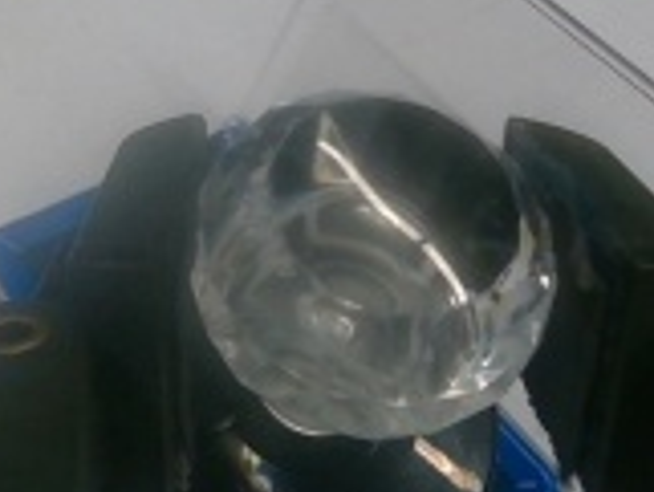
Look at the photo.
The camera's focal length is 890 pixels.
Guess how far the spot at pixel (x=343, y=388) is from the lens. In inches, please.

It's roughly 3.3 inches from the lens.

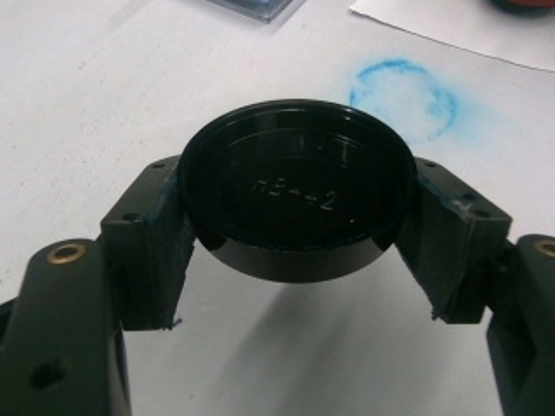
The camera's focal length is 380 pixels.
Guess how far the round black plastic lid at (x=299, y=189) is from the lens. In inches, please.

It's roughly 4.2 inches from the lens.

